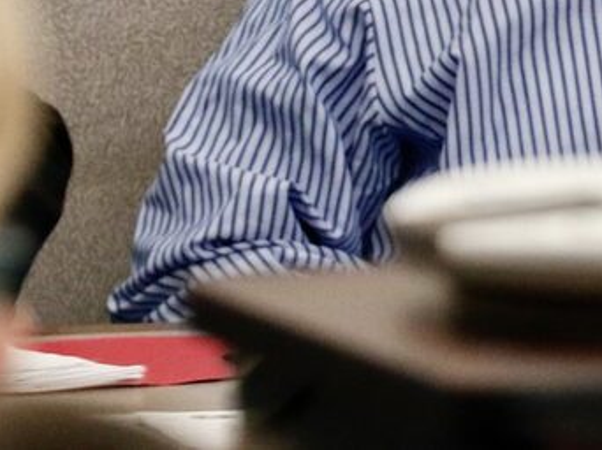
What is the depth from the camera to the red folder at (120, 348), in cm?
342.2
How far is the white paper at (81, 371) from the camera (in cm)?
335.7
